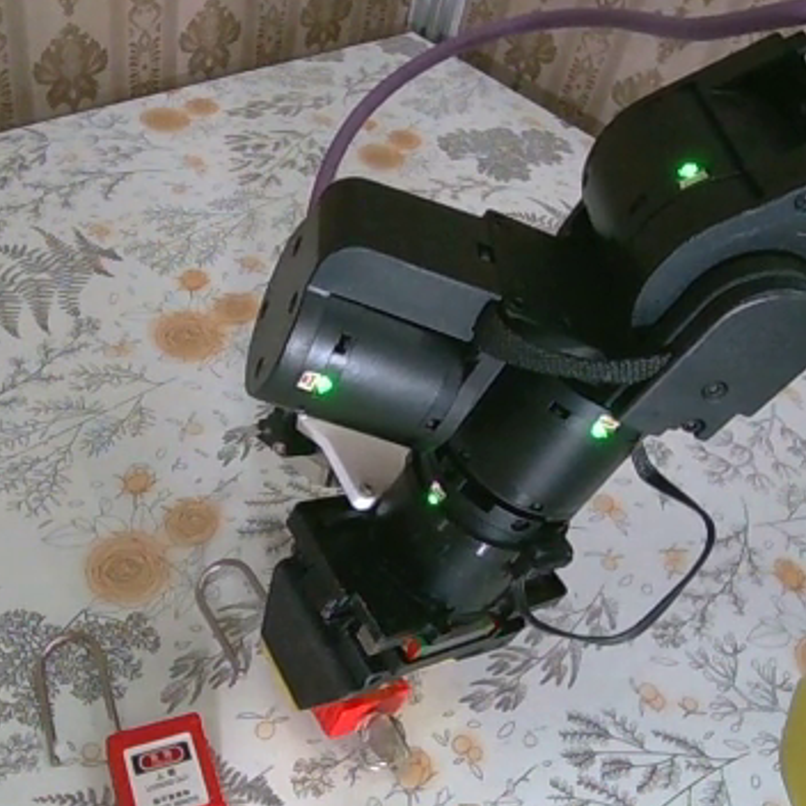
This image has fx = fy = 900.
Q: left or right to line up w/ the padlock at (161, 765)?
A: left
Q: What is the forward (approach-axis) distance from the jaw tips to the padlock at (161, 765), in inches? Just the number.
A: 7.2
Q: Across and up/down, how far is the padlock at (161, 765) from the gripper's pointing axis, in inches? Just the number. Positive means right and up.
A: -2.5, -8.2
